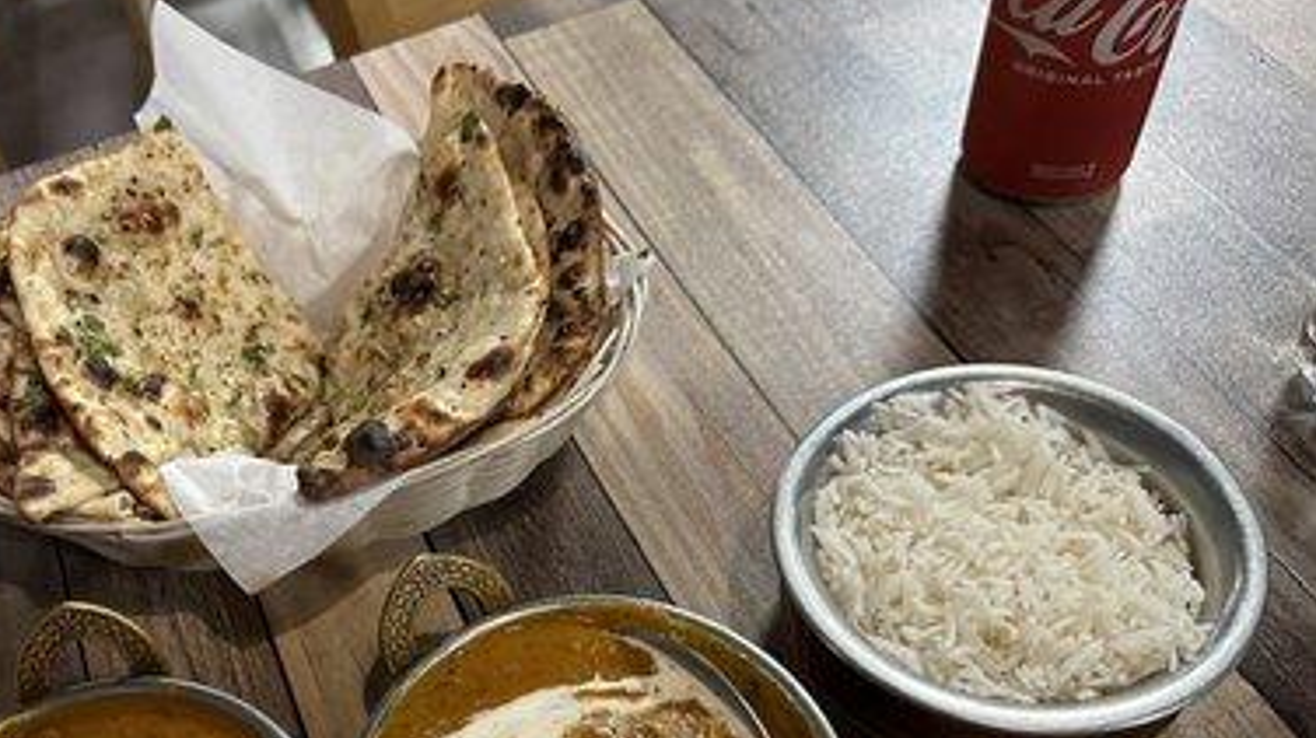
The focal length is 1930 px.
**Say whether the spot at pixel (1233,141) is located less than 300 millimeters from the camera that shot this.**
no

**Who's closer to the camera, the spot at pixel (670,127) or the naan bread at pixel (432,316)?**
the naan bread at pixel (432,316)

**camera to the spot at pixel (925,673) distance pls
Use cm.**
around 48.5 centimeters

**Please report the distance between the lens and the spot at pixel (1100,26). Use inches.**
around 22.5 inches

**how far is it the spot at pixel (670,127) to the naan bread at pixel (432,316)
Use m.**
around 0.155 meters

